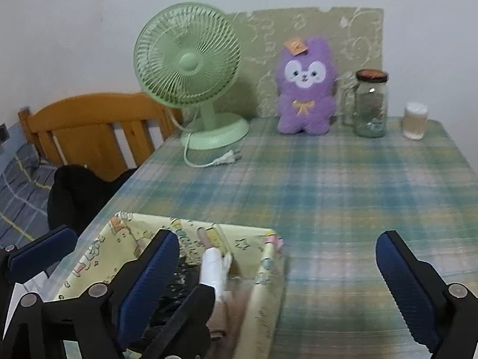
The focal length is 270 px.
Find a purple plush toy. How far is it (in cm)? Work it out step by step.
Position in the image: (305, 77)
Edge pixels: (277, 85), (333, 85)
Size in the image = 333 − 277 = 56 px
Real size ≈ 12.7 cm
Depth = focal length × real size / size in the image = 270 × 12.7 / 56 = 61.2 cm
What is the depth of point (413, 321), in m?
0.074
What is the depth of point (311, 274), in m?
0.310
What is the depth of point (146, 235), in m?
0.286
